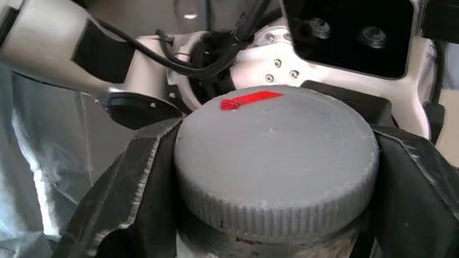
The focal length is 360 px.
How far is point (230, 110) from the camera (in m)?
0.099
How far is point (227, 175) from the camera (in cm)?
7.6
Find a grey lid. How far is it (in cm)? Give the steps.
Position in the image: (277, 170)
Edges: (176, 163), (376, 163)
Size in pixels = 376 − 176 = 200 px
Physical size ≈ 4.4 cm
Distance from the camera = focal length × physical size / size in pixels = 360 × 4.4 / 200 = 7.9 cm
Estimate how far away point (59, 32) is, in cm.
24.6
